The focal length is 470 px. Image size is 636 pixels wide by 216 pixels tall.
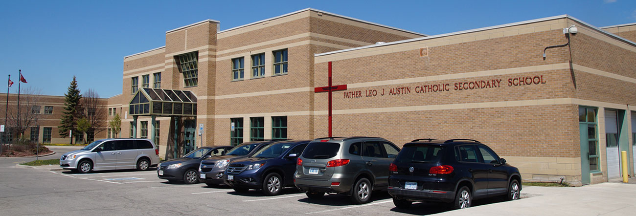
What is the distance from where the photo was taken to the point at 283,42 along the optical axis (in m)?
25.0

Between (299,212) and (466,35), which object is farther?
(466,35)

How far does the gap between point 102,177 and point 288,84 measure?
9.89 metres

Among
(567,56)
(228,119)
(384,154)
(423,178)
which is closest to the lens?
(423,178)

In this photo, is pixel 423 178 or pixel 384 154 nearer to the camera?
pixel 423 178

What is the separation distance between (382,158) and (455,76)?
24.8 feet

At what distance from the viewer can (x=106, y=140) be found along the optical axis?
2259 centimetres

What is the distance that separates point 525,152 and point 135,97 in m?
23.5

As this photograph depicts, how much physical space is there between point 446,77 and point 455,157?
9.08 metres

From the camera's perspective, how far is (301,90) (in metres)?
24.0

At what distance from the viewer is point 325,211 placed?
411 inches

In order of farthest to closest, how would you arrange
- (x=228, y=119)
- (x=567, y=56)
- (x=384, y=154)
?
(x=228, y=119) > (x=567, y=56) > (x=384, y=154)

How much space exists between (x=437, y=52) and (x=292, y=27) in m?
8.55

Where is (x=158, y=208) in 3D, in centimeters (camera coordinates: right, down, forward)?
(-367, 231, 1085)

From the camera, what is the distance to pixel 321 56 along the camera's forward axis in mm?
23469

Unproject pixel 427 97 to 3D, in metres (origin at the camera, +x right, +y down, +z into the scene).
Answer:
(4.44, -0.43, 19.12)

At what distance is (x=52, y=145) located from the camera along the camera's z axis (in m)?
62.4

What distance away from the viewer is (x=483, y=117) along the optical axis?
1745 cm

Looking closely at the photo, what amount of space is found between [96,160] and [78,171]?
1.06m

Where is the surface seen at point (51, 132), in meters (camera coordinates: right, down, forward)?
(-38.44, 3.56, 68.19)

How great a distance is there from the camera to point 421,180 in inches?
387

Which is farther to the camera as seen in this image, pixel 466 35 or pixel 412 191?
pixel 466 35

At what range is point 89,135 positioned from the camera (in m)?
67.2
